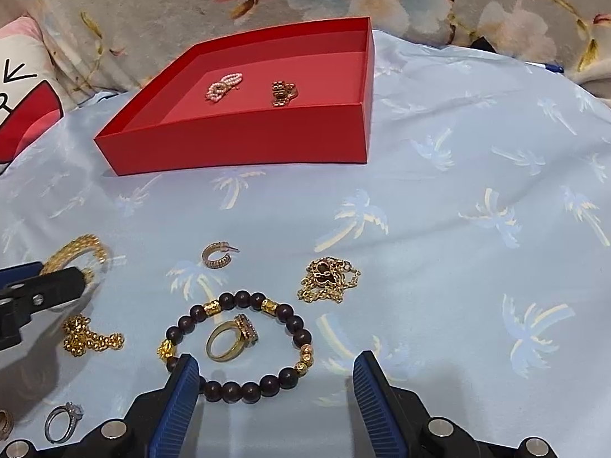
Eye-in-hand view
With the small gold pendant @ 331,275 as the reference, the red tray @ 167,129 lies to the left in the picture.
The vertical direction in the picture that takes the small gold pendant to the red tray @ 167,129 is up.
